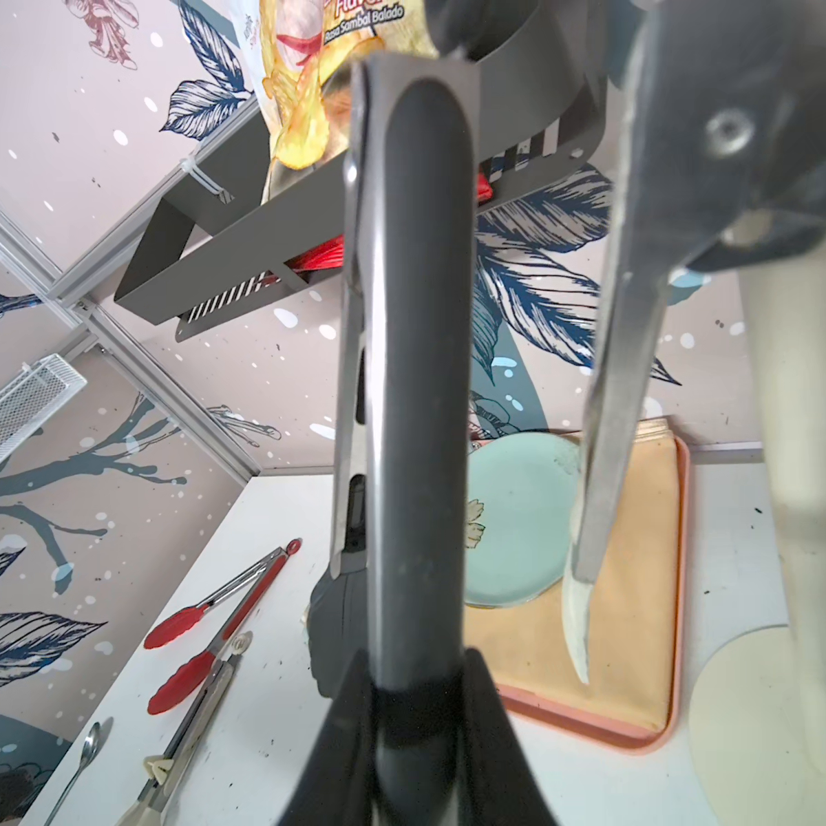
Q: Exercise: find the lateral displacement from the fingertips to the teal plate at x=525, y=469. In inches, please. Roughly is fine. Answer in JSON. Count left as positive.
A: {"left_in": -5}
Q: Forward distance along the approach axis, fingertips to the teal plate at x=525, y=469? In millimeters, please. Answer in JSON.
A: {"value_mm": 372}
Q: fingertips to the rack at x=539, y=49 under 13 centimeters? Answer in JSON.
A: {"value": false}
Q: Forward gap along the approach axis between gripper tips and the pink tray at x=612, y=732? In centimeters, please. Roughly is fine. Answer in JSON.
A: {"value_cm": 13}
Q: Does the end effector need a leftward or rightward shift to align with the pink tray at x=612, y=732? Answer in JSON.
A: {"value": "right"}
